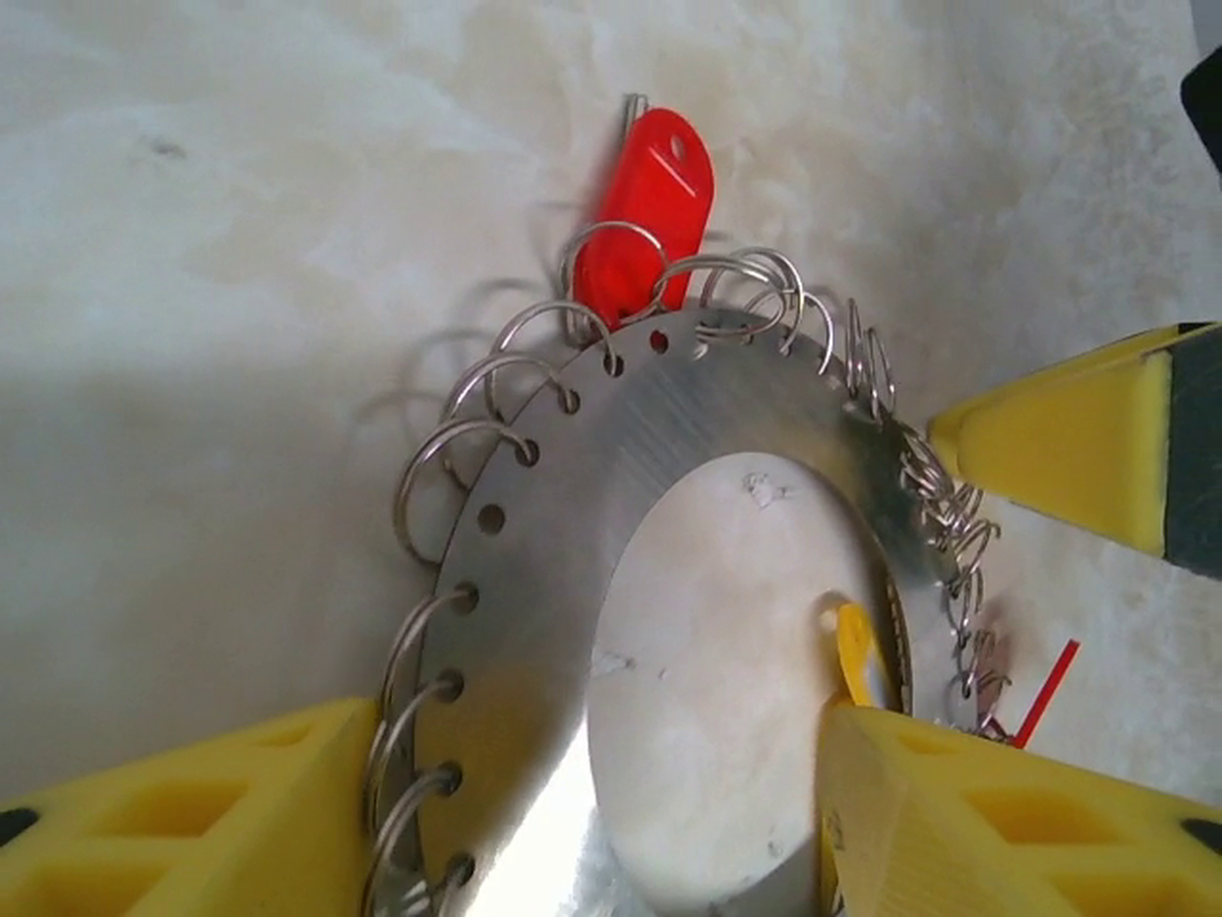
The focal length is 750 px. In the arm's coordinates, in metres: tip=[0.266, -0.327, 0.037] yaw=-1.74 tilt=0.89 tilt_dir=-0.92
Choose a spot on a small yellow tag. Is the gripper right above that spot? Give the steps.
Small yellow tag: at (850, 646)
Going straight down, the gripper lands at: (517, 717)
Error right in the image ≈ 0.081 m
Error up in the image ≈ 0.007 m
Image right, in the arm's axes = (cos(yaw), sin(yaw)) = (cos(-1.74), sin(-1.74)) = (-0.168, -0.986)
Image up, in the arm's axes = (-sin(yaw), cos(yaw)) = (0.986, -0.168)
Move = error right × image right + error up × image up = 0.081 × (-0.168, -0.986) + 0.007 × (0.986, -0.168) = (-0.007, -0.081) m
Target = tip + move = (0.266, -0.327) + (-0.007, -0.081) = (0.259, -0.408) m
Distance to move = √((-0.007)² + (-0.081)²) = 0.081 m
Lined up (within 0.02 m)? 0.081 ≥ 0.02, so no
